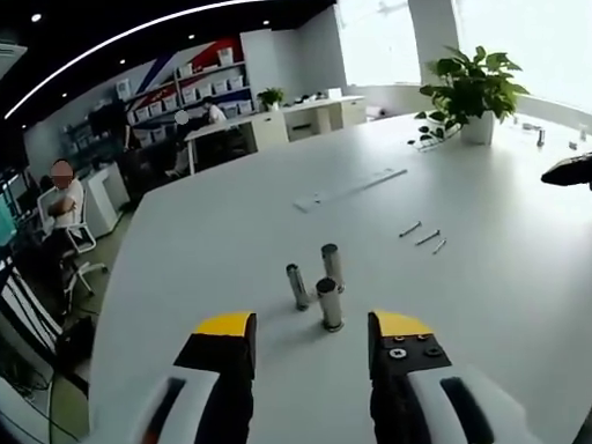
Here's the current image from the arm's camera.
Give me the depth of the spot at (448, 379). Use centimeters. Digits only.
5.2

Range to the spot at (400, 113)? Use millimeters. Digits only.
3023

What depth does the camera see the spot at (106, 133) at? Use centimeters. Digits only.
277.1

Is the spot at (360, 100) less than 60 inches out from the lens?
No

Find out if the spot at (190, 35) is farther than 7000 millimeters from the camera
No

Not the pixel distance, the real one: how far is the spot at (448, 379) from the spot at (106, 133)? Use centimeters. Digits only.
427.0

